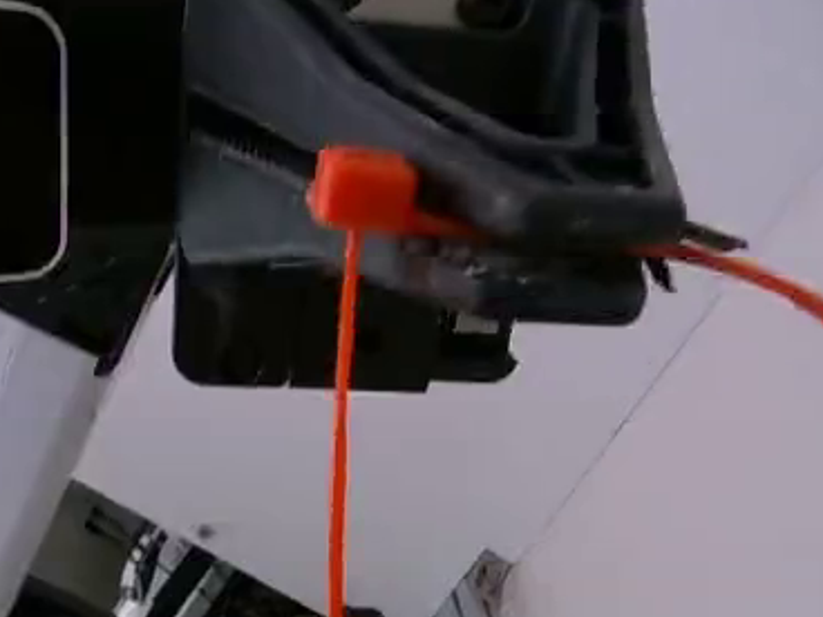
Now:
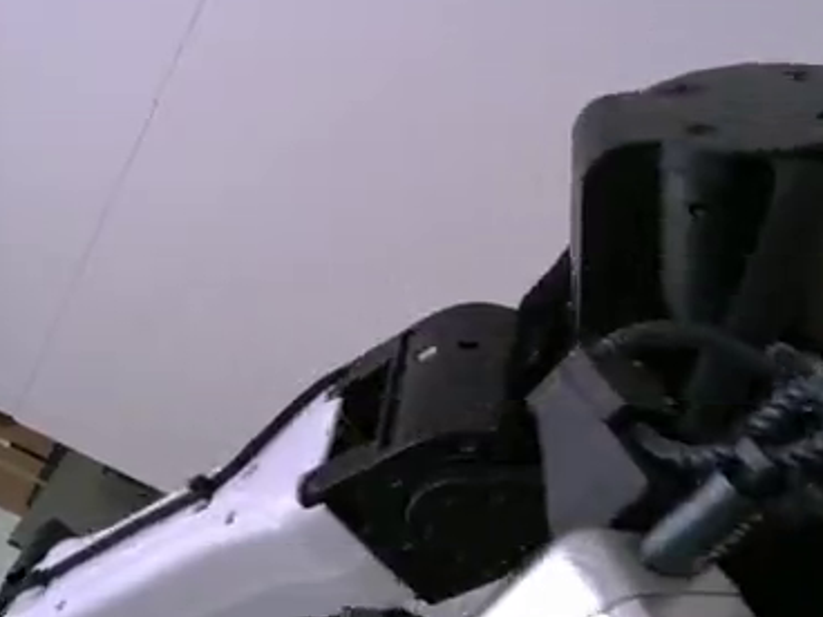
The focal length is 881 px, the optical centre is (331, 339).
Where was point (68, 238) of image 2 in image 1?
out of view
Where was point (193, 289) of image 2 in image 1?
hidden
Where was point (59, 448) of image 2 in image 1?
out of view
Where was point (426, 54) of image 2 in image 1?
hidden
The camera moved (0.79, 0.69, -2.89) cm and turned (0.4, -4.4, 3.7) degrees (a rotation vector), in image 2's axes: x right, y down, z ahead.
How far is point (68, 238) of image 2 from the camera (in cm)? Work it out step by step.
Same point in image 1: out of view, so can't triangulate
Depth ≈ 85.6 cm
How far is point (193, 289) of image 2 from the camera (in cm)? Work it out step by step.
Same point in image 1: hidden, so can't triangulate
Depth ≈ 86.8 cm
